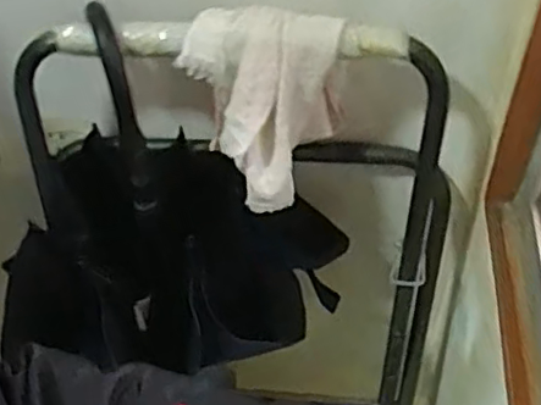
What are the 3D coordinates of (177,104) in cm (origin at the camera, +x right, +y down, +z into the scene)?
(-12.6, -13.1, 101.5)

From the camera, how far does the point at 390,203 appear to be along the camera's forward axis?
1080 mm

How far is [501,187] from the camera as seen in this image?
88.3cm

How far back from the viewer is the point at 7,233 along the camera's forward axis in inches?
43.13

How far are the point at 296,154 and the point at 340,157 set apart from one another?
0.197ft

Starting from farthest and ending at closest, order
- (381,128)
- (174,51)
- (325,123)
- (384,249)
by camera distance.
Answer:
(384,249) > (381,128) > (325,123) > (174,51)

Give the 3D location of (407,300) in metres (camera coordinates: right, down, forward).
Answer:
(0.192, 0.139, 1.050)

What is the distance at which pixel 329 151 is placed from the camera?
1017 millimetres

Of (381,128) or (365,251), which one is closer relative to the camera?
(381,128)

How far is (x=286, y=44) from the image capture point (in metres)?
0.832

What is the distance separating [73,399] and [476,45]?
801 millimetres

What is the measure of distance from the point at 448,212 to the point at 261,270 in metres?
0.274

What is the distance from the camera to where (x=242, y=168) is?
3.032 feet

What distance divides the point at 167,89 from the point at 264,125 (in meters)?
0.209

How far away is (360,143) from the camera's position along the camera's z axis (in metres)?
1.005

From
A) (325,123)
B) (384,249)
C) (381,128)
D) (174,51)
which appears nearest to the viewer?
(174,51)

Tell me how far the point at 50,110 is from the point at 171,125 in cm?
16.2

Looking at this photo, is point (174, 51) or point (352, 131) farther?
point (352, 131)

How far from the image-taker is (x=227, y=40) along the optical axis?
2.746ft

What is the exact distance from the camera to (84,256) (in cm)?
105.5

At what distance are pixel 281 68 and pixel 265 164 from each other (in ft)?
0.370

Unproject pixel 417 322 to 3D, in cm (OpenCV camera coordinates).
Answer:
(21.2, 17.5, 108.0)

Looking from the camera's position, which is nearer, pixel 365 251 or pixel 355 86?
pixel 355 86
